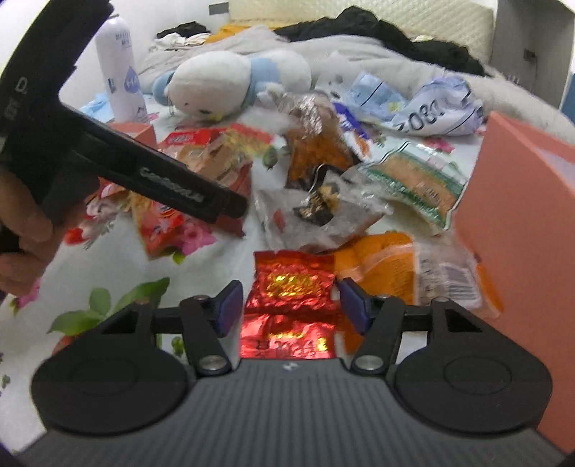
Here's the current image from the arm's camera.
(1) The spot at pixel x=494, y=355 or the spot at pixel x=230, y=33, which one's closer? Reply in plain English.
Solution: That would be the spot at pixel x=494, y=355.
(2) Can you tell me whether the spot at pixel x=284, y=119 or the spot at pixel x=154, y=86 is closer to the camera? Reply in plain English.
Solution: The spot at pixel x=284, y=119 is in front.
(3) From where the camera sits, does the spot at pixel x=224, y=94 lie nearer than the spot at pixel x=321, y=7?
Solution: yes
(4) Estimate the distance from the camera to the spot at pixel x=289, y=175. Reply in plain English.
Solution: 24.3cm, roughly.
